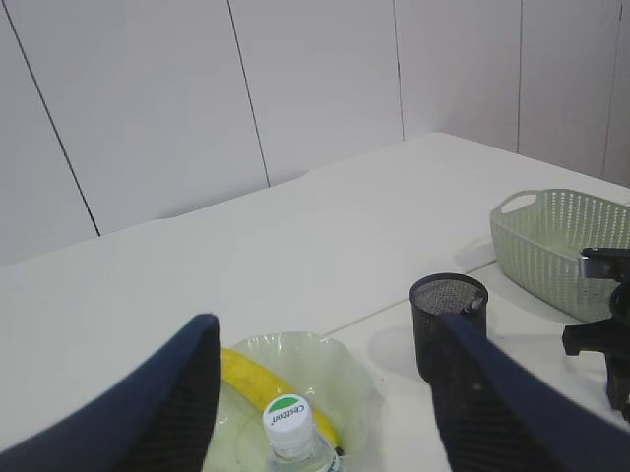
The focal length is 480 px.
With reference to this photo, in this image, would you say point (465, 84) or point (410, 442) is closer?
point (410, 442)

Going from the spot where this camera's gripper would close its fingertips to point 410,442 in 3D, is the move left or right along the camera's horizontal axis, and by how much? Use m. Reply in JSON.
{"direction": "right", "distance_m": 0.092}

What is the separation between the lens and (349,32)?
1095 mm

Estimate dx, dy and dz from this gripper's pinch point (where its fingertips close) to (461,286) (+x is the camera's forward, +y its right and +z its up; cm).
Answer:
(41.3, 15.7, -4.2)

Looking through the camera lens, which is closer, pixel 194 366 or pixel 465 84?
pixel 194 366

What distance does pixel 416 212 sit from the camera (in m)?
0.91

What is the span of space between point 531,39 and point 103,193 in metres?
1.15

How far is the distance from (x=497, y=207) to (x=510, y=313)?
0.15 meters

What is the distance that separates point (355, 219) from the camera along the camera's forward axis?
921 millimetres

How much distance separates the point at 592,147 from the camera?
1601mm

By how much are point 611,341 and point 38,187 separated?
3.203 ft

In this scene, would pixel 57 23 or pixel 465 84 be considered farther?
pixel 465 84

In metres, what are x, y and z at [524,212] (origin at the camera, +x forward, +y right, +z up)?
(0.708, 0.302, 0.010)

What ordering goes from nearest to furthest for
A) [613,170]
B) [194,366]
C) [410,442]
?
[194,366] < [410,442] < [613,170]

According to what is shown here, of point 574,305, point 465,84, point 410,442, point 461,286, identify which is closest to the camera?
point 410,442

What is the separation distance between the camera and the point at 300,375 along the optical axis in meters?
0.56

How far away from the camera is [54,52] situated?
2.896 feet

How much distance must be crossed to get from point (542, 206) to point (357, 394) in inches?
16.42

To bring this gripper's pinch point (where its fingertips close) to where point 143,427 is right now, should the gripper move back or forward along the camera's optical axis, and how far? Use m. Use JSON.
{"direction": "back", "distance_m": 0.049}

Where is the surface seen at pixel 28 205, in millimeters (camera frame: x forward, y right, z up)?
(962, -566, 29)

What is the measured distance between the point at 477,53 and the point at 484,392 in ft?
4.34

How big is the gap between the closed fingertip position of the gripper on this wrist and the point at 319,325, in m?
0.56

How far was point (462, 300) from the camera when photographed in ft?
1.70

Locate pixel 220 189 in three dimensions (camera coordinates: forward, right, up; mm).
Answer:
(1112, -220, 70)

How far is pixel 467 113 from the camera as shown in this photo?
1328mm

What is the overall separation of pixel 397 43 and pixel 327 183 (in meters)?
0.38

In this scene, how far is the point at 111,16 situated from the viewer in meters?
0.90
